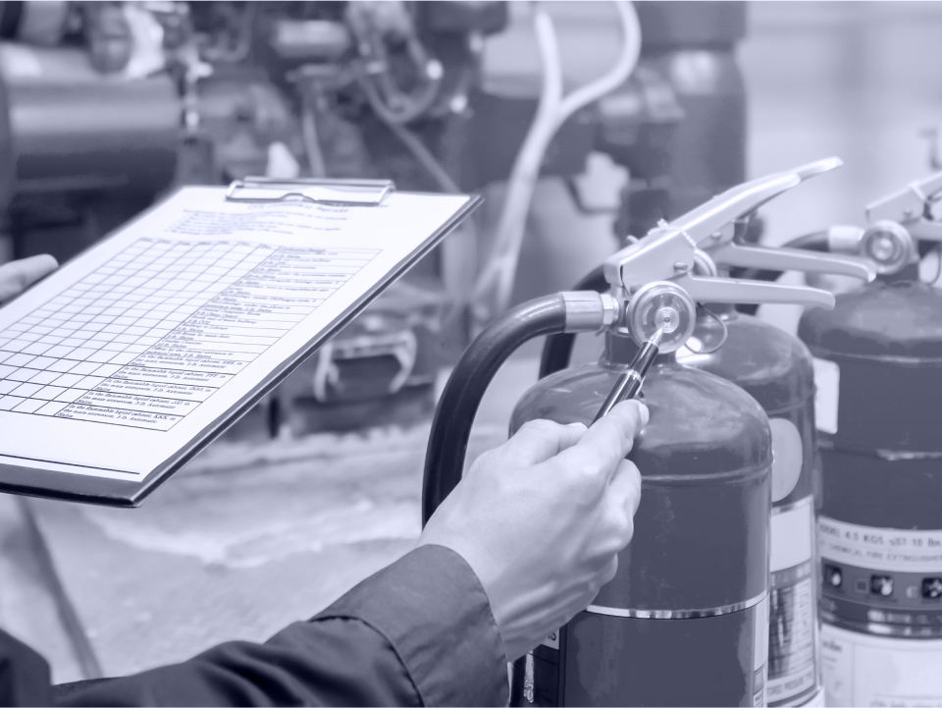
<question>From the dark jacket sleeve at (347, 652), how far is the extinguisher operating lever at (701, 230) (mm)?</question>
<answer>390 mm</answer>
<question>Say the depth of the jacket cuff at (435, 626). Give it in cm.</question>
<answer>75.0 cm</answer>
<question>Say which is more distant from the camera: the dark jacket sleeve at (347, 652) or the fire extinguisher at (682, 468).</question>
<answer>the fire extinguisher</answer>
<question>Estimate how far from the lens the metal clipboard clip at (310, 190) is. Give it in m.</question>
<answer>1.005 m</answer>
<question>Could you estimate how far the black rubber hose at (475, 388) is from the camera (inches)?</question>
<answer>35.9 in</answer>
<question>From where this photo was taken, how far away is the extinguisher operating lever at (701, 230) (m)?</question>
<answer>0.969 m</answer>
